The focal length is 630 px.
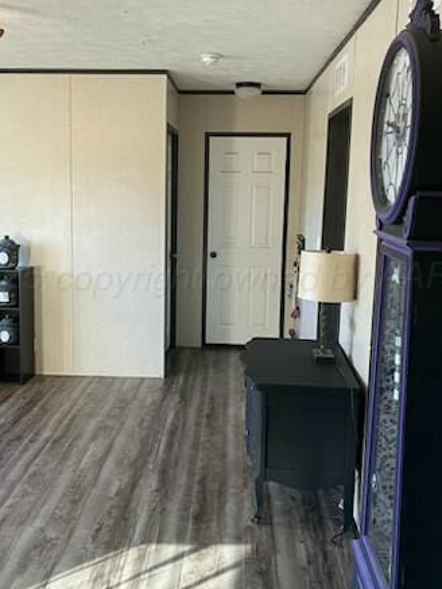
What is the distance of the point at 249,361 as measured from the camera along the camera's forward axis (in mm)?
3348

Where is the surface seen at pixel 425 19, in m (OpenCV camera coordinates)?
(0.46, -0.61, 1.42)

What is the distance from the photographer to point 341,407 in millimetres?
2995

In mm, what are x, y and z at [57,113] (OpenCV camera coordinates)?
(-1335, -1473, 5074)

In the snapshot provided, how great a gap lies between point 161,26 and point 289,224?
297cm

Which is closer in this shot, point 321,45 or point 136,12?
point 136,12

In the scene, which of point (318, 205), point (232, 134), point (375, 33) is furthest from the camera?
point (232, 134)

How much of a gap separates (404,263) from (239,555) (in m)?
1.87

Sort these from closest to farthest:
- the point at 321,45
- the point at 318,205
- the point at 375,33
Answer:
the point at 375,33 → the point at 321,45 → the point at 318,205

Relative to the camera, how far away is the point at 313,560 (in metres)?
2.86

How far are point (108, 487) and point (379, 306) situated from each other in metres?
2.19

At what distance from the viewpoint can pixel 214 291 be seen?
6.35 m

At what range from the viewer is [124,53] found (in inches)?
170

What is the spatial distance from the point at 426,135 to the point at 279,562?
2130 millimetres

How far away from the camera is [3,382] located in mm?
5194

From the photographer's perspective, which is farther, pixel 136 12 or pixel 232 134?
pixel 232 134

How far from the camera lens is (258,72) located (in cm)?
500

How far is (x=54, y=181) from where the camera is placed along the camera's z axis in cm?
517

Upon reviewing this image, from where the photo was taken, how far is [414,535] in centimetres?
155

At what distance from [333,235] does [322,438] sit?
158cm

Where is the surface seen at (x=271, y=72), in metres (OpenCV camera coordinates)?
(0.40, -1.75, 4.97)

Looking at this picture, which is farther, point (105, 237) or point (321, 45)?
point (105, 237)

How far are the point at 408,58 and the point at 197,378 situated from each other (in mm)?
4301
